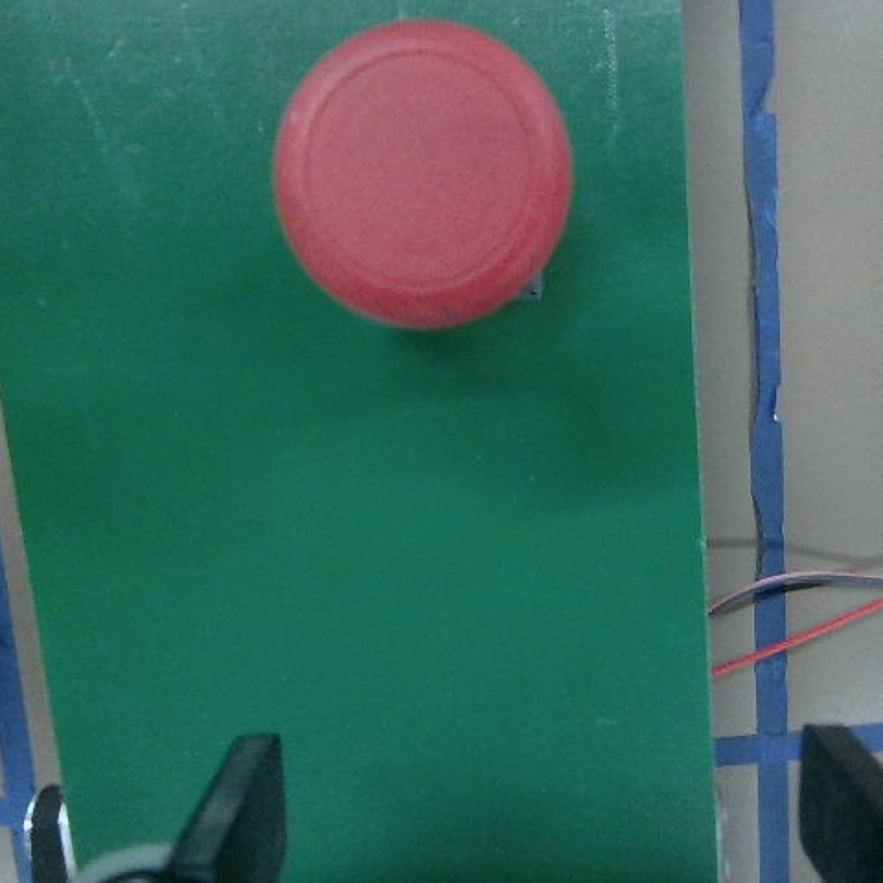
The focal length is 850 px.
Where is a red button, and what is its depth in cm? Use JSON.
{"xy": [422, 157], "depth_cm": 13.6}
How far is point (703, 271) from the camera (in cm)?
25.2
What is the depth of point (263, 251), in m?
0.180
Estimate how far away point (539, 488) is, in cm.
18.8
